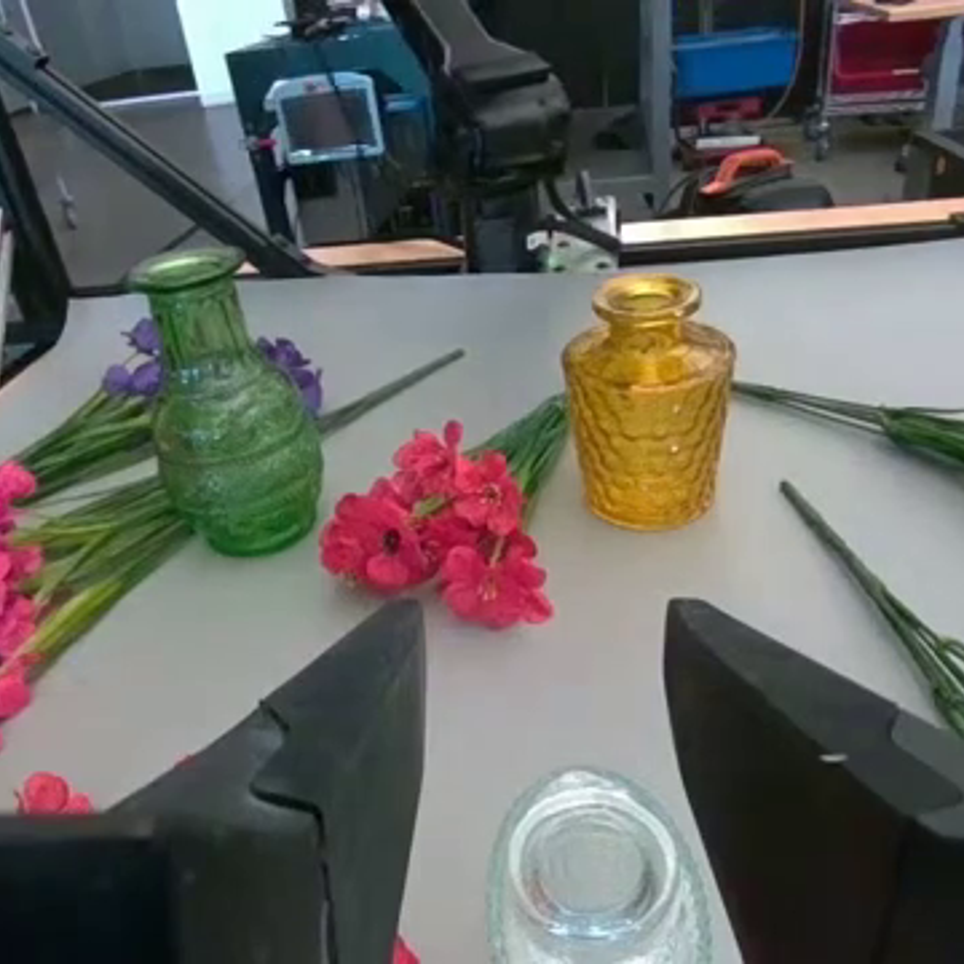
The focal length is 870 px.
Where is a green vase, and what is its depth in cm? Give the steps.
Position in the image: (234, 427)
Edge pixels: (199, 253), (259, 552)
Size in pixels = sqrt((259 - 199)^2 + (552 - 253)^2) = 305 px
Physical size: about 13.4 cm
Depth = focal length * physical size / size in pixels = 870 * 13.4 / 305 = 38.2 cm
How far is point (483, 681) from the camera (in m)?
0.323
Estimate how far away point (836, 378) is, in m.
0.481
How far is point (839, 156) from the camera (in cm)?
352.2
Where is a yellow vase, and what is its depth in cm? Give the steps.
Position in the image: (652, 362)
Edge pixels: (649, 277), (649, 528)
Size in pixels = 528 - 277 = 251 px
Physical size: about 10.9 cm
Depth = focal length * physical size / size in pixels = 870 * 10.9 / 251 = 37.8 cm
